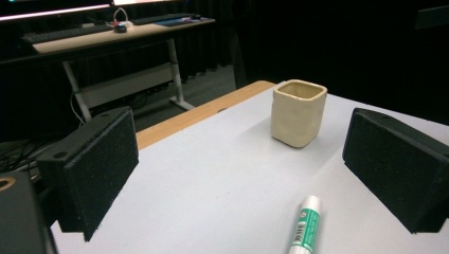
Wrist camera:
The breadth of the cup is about 3.6 inches.
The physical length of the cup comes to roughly 5.1 inches.
